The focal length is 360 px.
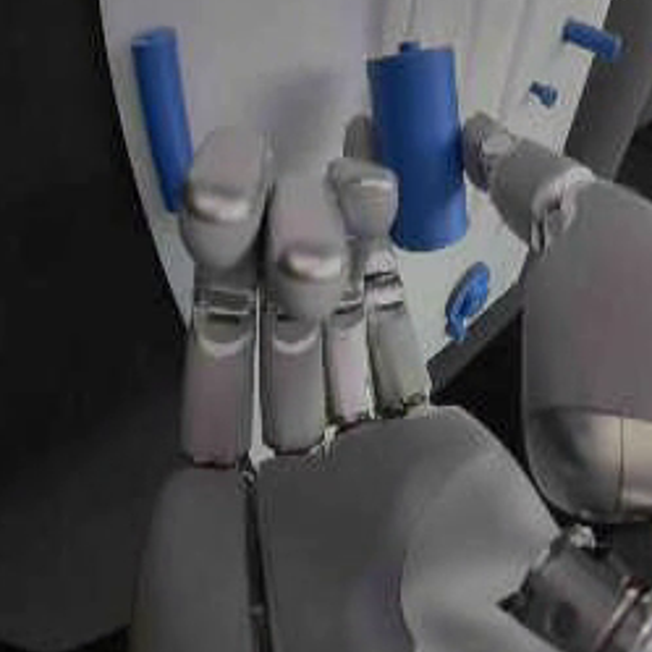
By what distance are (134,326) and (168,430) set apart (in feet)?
0.27

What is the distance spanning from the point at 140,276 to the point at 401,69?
13.2cm

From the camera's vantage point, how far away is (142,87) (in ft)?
0.31

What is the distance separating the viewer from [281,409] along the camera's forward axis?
0.09m

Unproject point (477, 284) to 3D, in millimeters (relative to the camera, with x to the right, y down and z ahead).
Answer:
(147, -29, 322)

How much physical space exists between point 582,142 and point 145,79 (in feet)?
1.49

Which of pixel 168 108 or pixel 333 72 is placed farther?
pixel 333 72

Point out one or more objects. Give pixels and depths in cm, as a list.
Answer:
- upright blue cylinder (417,142): 10.9 cm
- thin blue rod (163,113): 9.8 cm

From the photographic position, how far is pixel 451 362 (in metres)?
0.49

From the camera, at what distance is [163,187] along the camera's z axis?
11.7 centimetres

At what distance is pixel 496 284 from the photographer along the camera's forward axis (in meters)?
0.40

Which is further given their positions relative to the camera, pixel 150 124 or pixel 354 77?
pixel 354 77

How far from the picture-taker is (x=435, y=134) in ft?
0.35

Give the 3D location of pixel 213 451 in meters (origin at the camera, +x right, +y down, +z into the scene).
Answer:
(-0.029, 0.026, 0.089)

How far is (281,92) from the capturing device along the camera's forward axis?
12.9 centimetres

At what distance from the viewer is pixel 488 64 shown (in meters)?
0.17

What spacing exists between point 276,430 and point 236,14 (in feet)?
0.35

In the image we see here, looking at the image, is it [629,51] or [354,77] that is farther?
[629,51]
